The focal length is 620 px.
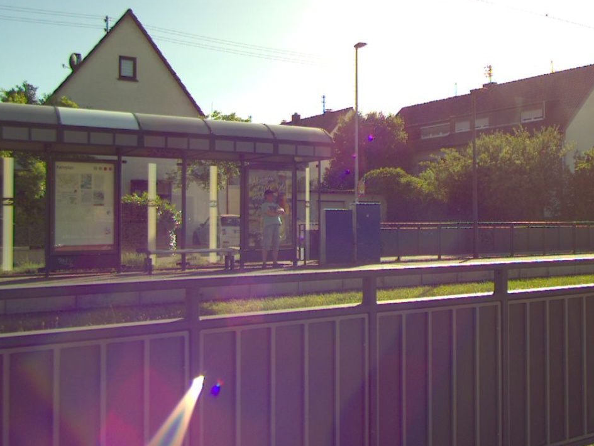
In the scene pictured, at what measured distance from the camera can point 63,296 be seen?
996 cm

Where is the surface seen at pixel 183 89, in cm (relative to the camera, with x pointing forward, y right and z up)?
(2849, -519, 588)

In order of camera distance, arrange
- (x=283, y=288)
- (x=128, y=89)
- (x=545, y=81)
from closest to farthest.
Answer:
(x=283, y=288) < (x=128, y=89) < (x=545, y=81)

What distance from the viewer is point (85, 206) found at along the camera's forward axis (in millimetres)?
12707

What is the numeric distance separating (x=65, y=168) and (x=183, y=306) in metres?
5.16

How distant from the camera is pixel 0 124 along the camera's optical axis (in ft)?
34.0

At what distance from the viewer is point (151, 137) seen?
37.8 ft

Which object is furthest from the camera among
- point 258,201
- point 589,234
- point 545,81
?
point 545,81

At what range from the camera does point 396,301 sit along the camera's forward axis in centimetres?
941

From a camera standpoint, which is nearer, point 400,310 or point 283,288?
point 400,310

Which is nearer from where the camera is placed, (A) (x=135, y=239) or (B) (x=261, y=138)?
(B) (x=261, y=138)

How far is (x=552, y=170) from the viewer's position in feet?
116

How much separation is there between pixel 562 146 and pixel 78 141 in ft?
118

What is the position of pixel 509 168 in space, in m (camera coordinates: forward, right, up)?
(30.75, 10.73, 2.62)

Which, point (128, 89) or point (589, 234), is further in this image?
point (128, 89)

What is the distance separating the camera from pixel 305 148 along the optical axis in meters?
13.1

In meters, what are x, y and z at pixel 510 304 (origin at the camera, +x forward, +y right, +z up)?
(8.85, 3.08, -1.13)

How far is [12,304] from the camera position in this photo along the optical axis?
9641 millimetres

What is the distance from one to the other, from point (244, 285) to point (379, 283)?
8.40 feet

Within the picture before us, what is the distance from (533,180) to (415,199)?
269 inches

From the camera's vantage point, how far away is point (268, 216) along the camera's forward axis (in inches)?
543

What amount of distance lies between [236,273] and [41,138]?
15.4 ft

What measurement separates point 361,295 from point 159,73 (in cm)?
2100
